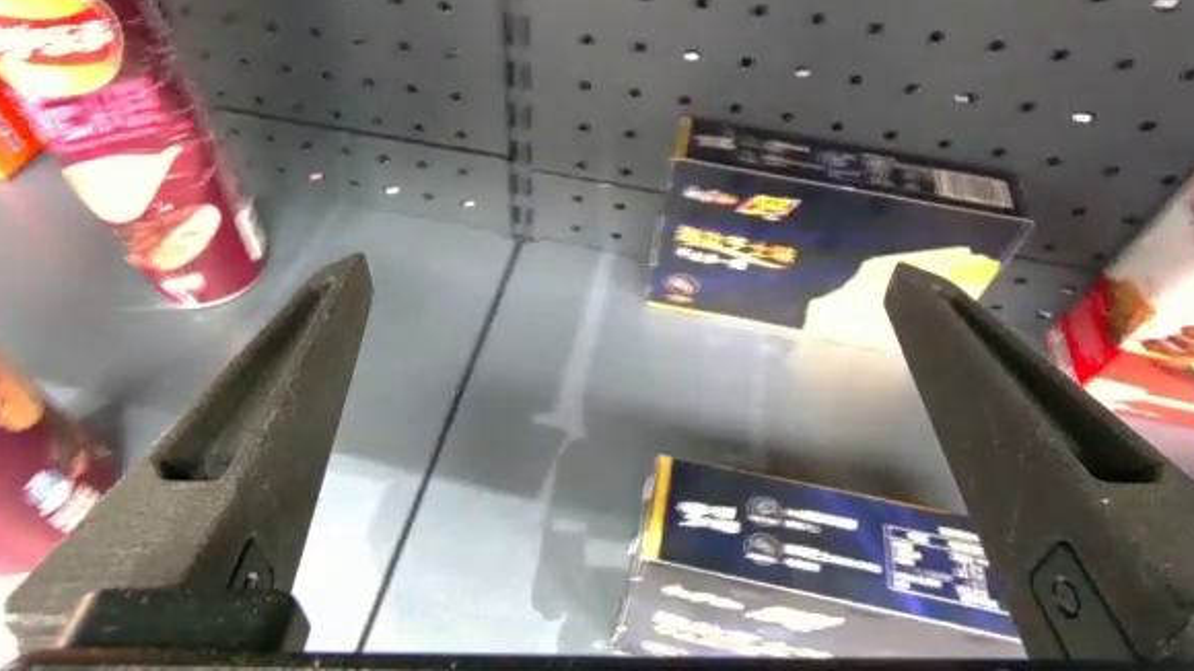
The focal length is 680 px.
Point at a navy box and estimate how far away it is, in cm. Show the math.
Position in the image: (797, 215)
Edge pixels: (666, 210), (996, 270)
Size in the image = √((996 - 666)² + (270 - 210)²) = 335 px
Real size ≈ 15.5 cm
Depth = focal length · real size / size in the image = 680 · 15.5 / 335 = 31.5 cm
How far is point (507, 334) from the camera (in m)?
0.371
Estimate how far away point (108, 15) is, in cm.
26.2
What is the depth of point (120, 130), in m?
0.292
